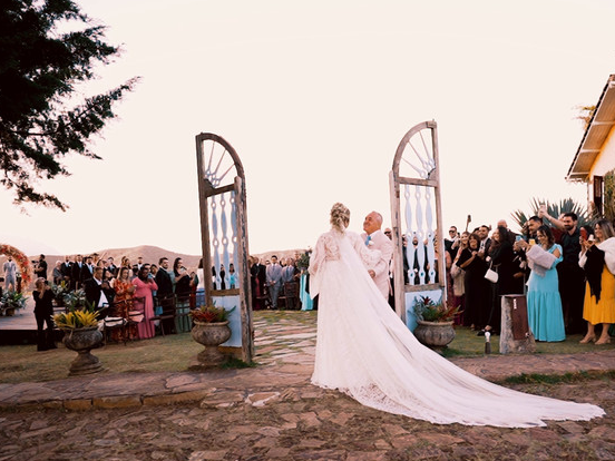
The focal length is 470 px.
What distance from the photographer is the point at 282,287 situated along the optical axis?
17.0 meters

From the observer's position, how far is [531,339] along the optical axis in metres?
6.56

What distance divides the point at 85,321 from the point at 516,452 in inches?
241

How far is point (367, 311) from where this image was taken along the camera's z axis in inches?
206

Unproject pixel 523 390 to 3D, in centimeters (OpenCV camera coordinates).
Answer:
(229, 170, 487)

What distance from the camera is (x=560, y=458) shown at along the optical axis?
309 centimetres

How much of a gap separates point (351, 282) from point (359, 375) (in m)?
1.05

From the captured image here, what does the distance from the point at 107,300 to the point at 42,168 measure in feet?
13.0

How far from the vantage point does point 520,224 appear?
1273 centimetres

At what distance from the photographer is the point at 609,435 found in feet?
11.2

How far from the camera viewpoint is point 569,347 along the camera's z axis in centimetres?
688

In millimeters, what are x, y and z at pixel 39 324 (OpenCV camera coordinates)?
(-5739, 2037, 10343)

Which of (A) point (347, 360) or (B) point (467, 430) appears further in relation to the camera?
(A) point (347, 360)

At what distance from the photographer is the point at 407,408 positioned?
4.31m

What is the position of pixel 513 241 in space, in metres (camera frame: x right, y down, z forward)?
(3.75, 0.20, 8.47)

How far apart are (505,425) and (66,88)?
361 inches

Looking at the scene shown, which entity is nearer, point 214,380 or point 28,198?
point 214,380

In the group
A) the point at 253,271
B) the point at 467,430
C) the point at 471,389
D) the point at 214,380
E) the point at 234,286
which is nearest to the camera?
the point at 467,430

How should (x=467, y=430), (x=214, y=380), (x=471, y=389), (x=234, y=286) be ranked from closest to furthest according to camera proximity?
(x=467, y=430) → (x=471, y=389) → (x=214, y=380) → (x=234, y=286)

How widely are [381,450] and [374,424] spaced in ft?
1.88

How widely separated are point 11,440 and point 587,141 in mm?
20154

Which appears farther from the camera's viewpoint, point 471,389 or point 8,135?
point 8,135

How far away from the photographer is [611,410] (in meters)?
4.03
